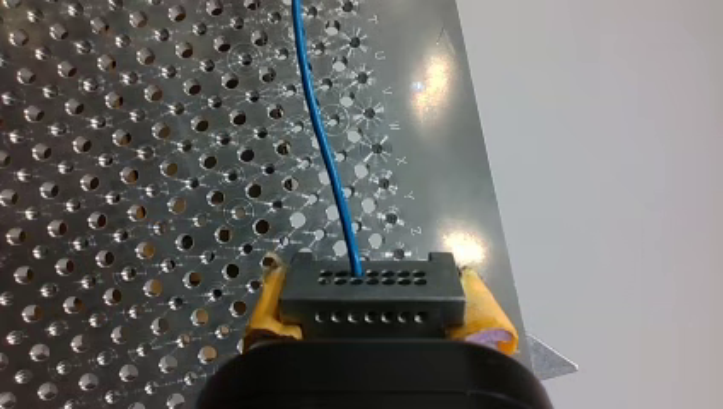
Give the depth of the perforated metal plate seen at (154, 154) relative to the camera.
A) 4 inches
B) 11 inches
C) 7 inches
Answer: B) 11 inches
